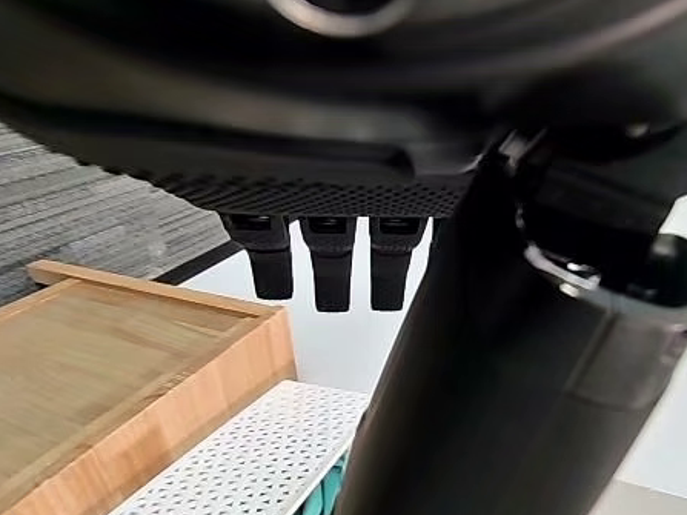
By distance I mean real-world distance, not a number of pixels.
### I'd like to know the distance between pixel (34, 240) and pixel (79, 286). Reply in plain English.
The segment joining pixel (34, 240) and pixel (79, 286) has a length of 0.160 metres.

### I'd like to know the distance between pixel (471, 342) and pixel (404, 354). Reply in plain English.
The segment joining pixel (471, 342) and pixel (404, 354) has a length of 0.014 metres.

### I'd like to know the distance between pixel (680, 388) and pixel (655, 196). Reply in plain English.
The segment joining pixel (680, 388) and pixel (655, 196) has a length of 0.580 metres.

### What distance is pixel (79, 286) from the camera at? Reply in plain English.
The camera sees pixel (79, 286) at a depth of 0.625 metres.

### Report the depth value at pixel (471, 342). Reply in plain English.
The estimated depth of pixel (471, 342) from the camera is 0.059 metres.

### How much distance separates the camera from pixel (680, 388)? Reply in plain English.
Pixel (680, 388) lies at roughly 0.494 metres from the camera.

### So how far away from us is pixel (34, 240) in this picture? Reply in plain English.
Pixel (34, 240) appears at a camera distance of 0.722 metres.

